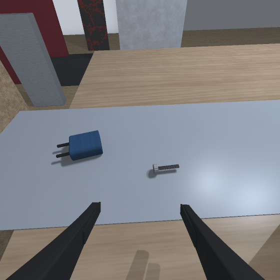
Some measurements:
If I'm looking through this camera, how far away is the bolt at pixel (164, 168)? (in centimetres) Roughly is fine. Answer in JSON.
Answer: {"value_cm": 20}
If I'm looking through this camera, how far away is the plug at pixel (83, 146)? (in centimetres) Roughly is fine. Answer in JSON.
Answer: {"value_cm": 21}
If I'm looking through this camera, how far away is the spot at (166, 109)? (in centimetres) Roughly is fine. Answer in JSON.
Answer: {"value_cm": 30}
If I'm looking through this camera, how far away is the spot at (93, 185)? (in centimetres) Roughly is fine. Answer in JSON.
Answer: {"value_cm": 19}
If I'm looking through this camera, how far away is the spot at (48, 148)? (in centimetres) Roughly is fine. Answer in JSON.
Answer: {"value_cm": 23}
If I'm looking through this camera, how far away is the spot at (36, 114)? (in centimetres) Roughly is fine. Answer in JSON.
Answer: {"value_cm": 29}
